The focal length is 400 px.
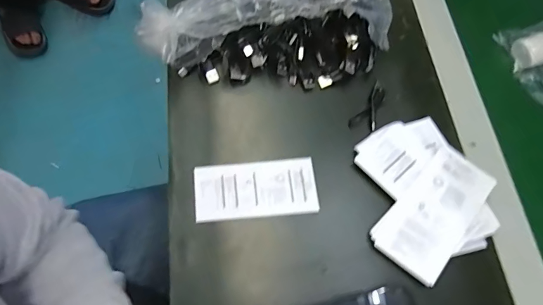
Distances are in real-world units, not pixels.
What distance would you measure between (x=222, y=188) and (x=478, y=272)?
0.248m

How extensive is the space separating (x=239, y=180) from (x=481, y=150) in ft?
0.841

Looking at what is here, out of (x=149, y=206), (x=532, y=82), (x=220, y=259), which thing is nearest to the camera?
(x=220, y=259)

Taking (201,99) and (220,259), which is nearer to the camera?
(220,259)

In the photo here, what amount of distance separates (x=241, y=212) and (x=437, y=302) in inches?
7.43

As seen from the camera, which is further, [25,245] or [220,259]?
[220,259]

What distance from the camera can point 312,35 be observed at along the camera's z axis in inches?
17.95

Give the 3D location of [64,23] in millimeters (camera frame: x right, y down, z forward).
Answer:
(-736, -458, 1350)

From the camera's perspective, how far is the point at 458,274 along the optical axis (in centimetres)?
38.6

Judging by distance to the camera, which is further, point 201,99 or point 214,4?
point 201,99

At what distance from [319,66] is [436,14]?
0.546ft

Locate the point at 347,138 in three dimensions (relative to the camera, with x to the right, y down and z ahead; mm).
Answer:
(78, -15, 429)

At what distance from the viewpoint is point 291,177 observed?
0.413 meters

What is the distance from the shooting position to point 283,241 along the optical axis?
1.278 feet

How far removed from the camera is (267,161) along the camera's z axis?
420 mm

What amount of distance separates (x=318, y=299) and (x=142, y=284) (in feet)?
0.896

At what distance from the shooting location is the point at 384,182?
1.334 feet

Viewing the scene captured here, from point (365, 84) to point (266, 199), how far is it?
0.562ft

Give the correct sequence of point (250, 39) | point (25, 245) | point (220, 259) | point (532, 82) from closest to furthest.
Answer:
point (25, 245) < point (220, 259) < point (250, 39) < point (532, 82)

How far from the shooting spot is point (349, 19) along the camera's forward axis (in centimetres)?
43.7

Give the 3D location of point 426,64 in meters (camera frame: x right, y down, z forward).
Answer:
(0.176, -0.102, 0.476)

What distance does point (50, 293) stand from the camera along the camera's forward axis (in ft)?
1.008

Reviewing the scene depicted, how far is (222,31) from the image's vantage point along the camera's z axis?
0.410 metres
